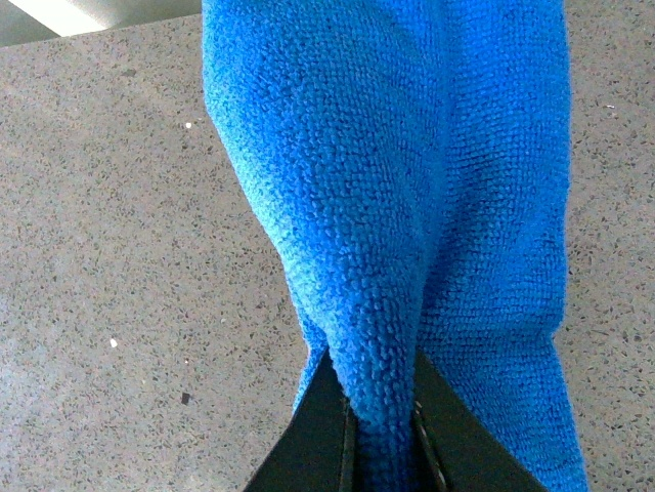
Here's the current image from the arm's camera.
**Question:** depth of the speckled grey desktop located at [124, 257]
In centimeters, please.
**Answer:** 29.6 centimeters

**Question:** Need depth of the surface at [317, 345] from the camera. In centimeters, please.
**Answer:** 7.8 centimeters

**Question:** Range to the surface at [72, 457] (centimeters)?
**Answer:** 28.1 centimeters

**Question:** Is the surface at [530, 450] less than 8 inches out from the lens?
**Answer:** Yes

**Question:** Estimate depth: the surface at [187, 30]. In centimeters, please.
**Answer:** 31.6 centimeters

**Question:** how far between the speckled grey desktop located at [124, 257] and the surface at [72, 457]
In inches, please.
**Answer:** 5.6 inches

